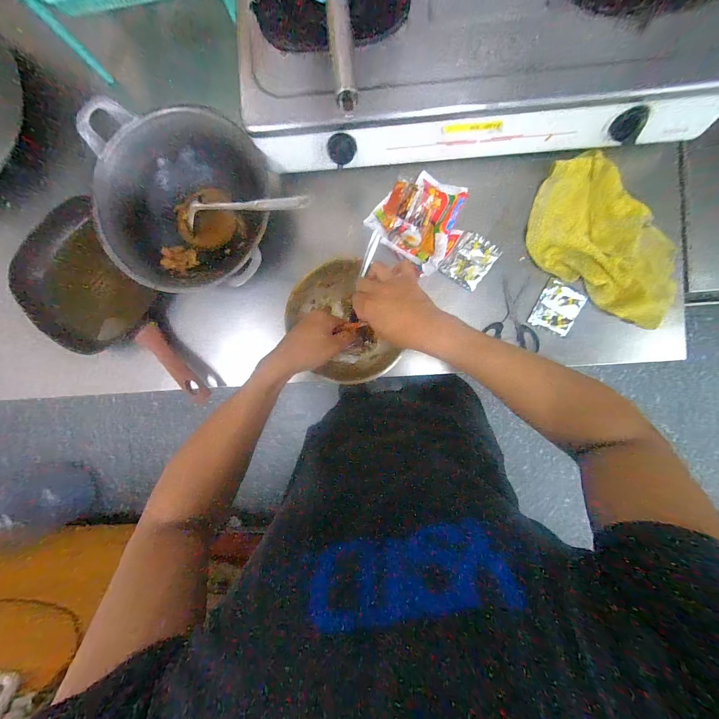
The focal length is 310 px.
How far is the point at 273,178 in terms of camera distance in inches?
22.76

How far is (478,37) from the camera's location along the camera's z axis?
422mm

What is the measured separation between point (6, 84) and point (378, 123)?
62.9 centimetres

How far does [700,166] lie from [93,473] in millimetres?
2156

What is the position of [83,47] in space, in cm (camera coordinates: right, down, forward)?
(-46.0, -52.0, 52.4)

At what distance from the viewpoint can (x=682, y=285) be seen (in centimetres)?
51.0

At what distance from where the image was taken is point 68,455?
4.661 feet

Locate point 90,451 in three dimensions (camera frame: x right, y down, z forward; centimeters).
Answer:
(-123.5, 42.3, 144.5)

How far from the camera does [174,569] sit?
0.307 metres

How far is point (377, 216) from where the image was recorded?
0.542 m

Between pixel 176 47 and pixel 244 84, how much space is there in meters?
0.307

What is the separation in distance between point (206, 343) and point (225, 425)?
1.111 feet

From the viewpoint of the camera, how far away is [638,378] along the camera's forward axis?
1.950 feet

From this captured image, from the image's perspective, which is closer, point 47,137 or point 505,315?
point 505,315

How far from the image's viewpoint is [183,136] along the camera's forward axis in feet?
1.702

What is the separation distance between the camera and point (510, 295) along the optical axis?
53.9 cm

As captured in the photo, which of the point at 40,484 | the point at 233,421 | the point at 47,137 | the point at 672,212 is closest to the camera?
the point at 233,421

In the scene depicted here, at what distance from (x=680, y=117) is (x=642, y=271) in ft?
0.723

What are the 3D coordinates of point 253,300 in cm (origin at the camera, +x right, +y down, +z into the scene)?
(-22.1, -12.3, 65.7)

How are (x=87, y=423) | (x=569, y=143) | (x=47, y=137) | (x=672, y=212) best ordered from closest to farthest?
(x=569, y=143) < (x=672, y=212) < (x=47, y=137) < (x=87, y=423)

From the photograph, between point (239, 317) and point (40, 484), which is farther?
point (40, 484)

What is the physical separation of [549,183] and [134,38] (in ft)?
2.511
